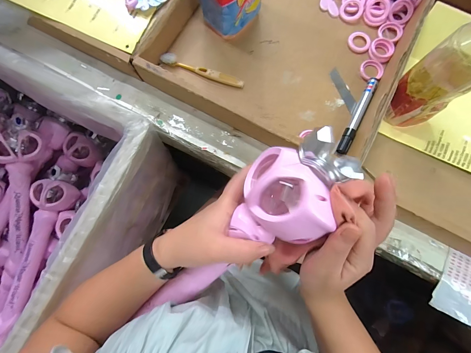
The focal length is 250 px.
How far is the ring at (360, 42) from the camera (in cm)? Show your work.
Edge pixels: (347, 42), (370, 42)
Real size parallel to the image plane ~ 3.9 cm
Size in pixels = 370 - 347 = 23 px
Depth = focal length * real size / size in pixels = 250 * 3.9 / 23 = 42.4 cm
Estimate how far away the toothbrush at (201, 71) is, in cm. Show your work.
Edge pixels: (160, 55), (244, 85)
Real size parallel to the image plane ~ 14.3 cm
Size in pixels = sqrt((244 - 160)**2 + (85 - 55)**2) = 89 px
Depth = focal length * real size / size in pixels = 250 * 14.3 / 89 = 40.2 cm
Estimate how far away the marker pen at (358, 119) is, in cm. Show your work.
Edge pixels: (374, 77), (340, 154)
Real size parallel to the image plane ~ 13.1 cm
Size in pixels = sqrt((374 - 340)**2 + (154 - 77)**2) = 84 px
Depth = focal length * real size / size in pixels = 250 * 13.1 / 84 = 39.0 cm
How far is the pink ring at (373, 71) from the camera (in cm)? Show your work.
Edge pixels: (359, 70), (384, 70)
Real size parallel to the image plane ~ 4.0 cm
Size in pixels = 384 - 359 = 25 px
Depth = focal length * real size / size in pixels = 250 * 4.0 / 25 = 40.0 cm
